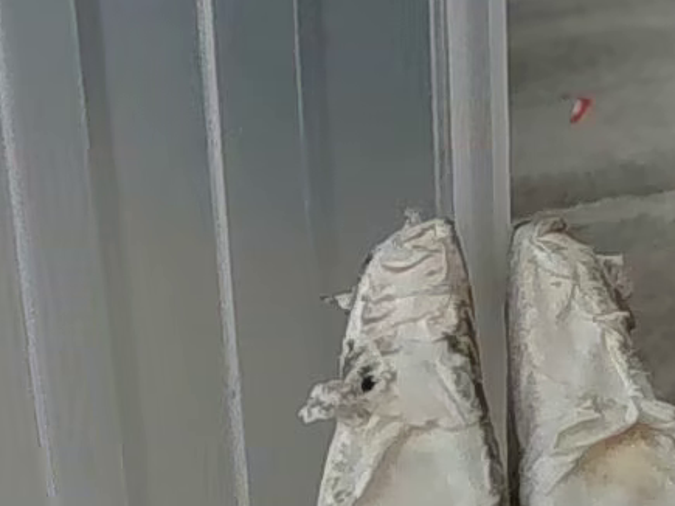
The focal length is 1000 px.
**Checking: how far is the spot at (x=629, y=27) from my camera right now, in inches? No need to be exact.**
Roughly 59 in from the viewpoint.

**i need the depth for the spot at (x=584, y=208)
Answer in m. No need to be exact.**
1.16 m or so.

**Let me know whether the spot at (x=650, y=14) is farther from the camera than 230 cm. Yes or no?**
No.

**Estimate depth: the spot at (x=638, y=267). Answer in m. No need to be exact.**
Close to 1.08 m.

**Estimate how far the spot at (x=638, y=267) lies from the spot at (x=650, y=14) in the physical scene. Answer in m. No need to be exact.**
0.59 m

